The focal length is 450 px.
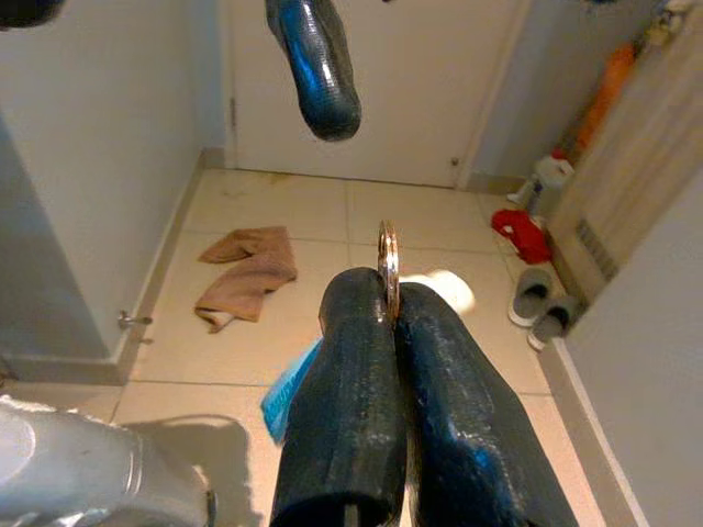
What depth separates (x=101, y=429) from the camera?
38.6 cm

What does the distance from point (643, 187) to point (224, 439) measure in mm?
1133

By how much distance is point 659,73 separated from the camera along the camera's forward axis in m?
1.061

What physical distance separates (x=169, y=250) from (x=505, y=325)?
38.48 inches

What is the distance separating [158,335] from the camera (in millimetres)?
1092

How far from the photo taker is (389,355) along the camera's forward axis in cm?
6.6

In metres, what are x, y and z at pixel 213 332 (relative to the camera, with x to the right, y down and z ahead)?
(-0.351, 0.191, 1.124)

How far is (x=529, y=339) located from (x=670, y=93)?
679mm

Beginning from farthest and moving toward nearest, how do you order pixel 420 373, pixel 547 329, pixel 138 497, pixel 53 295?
1. pixel 547 329
2. pixel 53 295
3. pixel 138 497
4. pixel 420 373

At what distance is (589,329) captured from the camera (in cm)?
101.0

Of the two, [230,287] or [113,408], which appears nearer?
[113,408]

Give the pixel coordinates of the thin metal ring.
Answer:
(389, 268)

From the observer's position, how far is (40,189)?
0.687 m

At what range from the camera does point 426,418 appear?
60 mm

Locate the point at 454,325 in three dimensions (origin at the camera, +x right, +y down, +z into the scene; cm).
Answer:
(1.8, 1.2, 7.7)

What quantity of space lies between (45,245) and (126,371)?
1.209 feet

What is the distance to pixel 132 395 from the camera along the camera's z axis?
96.9 centimetres

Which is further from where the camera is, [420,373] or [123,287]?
[123,287]
